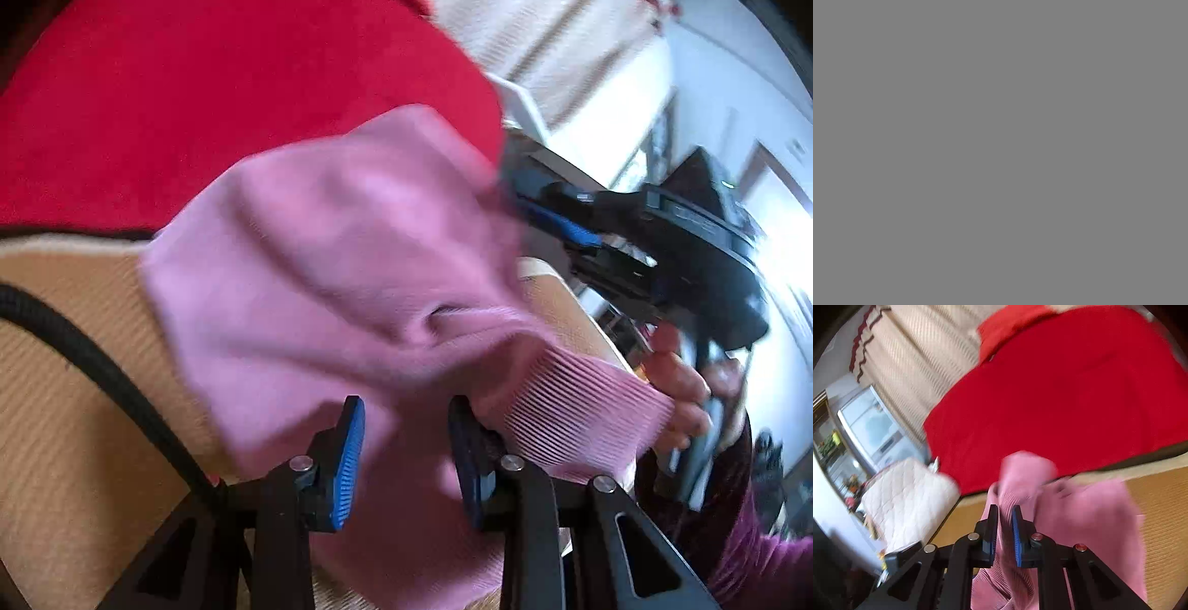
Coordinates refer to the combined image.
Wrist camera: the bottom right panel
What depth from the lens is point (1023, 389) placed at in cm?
36.1

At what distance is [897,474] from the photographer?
0.734 meters

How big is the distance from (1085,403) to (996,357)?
335mm

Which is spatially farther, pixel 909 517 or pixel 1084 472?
pixel 909 517

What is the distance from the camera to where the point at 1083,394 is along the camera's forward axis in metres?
0.263

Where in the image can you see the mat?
[1160, 492]

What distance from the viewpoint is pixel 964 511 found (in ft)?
1.659

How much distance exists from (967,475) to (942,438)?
0.890ft

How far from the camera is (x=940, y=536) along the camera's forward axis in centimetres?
45.6

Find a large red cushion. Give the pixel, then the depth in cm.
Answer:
[1059,386], 29.7 cm

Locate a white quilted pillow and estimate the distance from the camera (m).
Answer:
(906, 496), 0.660 m

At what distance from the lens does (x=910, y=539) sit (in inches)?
16.73

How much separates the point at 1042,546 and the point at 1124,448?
0.298 metres

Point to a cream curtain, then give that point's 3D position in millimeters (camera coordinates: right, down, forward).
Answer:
(913, 364), at (-633, -749, 666)

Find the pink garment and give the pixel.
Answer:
(1082, 511)

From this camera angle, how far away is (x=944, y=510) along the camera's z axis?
550mm

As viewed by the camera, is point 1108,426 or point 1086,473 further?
point 1086,473

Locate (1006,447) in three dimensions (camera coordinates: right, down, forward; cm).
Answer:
(1.1, -6.7, 43.2)

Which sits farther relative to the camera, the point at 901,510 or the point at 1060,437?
the point at 901,510

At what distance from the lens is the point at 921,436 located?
117.2 cm

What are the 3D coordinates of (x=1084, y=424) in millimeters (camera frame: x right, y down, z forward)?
(186, -102, 279)

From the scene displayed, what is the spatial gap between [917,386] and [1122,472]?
121.9 cm
